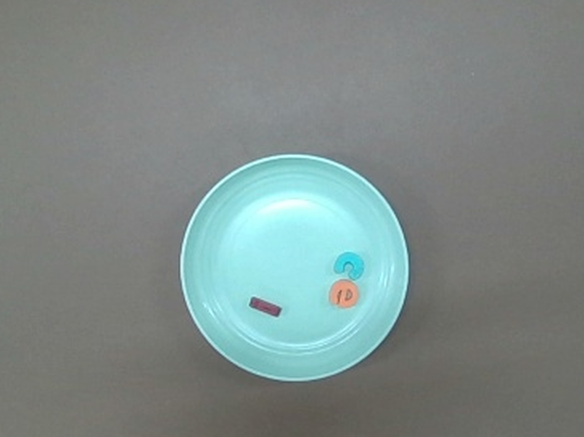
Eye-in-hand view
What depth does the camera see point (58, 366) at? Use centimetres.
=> 57.1 cm
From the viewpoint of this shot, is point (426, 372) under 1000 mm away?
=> Yes
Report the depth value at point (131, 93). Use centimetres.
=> 55.9 cm
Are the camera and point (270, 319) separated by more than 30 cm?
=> Yes
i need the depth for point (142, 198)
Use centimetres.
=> 56.2 cm
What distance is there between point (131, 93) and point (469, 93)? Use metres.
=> 0.301 m
